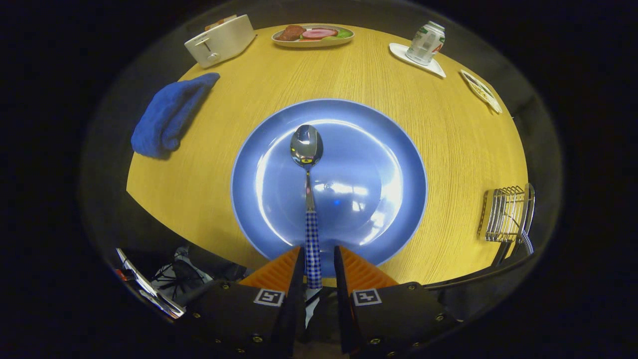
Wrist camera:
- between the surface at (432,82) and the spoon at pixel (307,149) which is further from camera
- the surface at (432,82)
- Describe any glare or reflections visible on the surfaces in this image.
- Bright overhead light reflects off the glossy surface of the large plate, leaving white glare on it.
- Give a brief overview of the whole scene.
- A wrist-mounted fisheye camera looks down at a light wooden table, with a gripper at the bottom of the view near a spoon resting on a large blue plate. Around the plate are a blue cloth, a pale container, an oval dish of food-like items, a can on a white dish, another small dish and a metal wire rack. The edges of the image are black.
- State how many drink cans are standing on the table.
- There is one drink can standing on the table.
